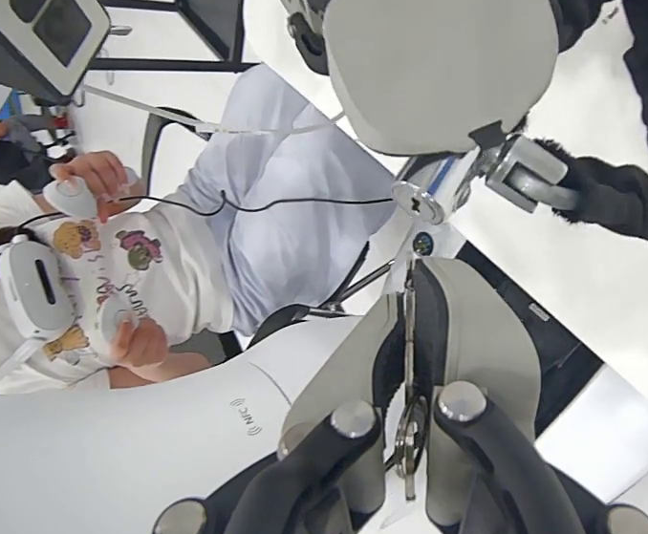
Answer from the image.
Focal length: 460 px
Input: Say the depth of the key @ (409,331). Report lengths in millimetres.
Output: 108 millimetres
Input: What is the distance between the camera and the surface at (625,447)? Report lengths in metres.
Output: 0.60 metres
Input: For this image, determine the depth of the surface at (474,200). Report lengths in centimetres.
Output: 41 centimetres
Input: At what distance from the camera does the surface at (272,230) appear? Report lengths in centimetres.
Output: 85 centimetres
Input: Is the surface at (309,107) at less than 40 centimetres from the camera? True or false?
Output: False
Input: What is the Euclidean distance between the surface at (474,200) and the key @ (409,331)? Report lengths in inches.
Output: 13 inches
